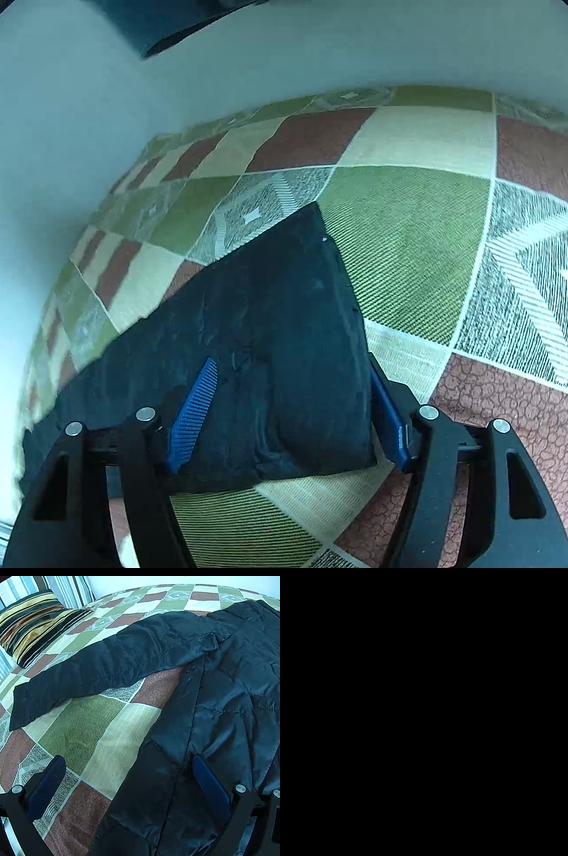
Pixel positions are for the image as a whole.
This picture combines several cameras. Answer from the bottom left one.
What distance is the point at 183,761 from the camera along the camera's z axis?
101 millimetres

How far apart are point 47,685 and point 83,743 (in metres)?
0.14

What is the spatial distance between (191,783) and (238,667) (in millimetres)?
132

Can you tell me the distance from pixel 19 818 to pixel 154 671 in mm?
198

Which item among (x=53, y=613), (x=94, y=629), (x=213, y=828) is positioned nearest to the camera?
(x=213, y=828)

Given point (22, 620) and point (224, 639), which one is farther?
point (22, 620)

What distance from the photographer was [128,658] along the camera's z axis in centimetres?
21.0

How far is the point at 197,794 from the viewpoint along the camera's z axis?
0.09 meters

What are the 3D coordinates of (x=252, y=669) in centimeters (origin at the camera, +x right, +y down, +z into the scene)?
(12.5, -5.0, 12.9)

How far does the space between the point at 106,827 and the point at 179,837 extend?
46mm

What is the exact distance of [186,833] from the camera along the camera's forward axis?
69 millimetres

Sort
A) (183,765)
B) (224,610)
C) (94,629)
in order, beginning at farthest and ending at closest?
(94,629) → (224,610) → (183,765)

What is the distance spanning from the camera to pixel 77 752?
6.20 inches

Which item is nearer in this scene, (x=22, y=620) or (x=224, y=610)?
(x=224, y=610)

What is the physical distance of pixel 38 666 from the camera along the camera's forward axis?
1.162 ft

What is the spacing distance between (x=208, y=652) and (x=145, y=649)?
0.291 feet

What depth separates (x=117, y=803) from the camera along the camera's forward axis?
0.09m

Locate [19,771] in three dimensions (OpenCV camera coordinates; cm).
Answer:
(-16.3, 7.7, 15.1)

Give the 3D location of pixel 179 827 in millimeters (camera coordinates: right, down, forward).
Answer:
(25, 68, 73)

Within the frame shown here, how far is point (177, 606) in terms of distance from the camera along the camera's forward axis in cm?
34.3

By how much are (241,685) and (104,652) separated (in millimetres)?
207

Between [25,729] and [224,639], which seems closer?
[224,639]

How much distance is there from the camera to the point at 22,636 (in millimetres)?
386
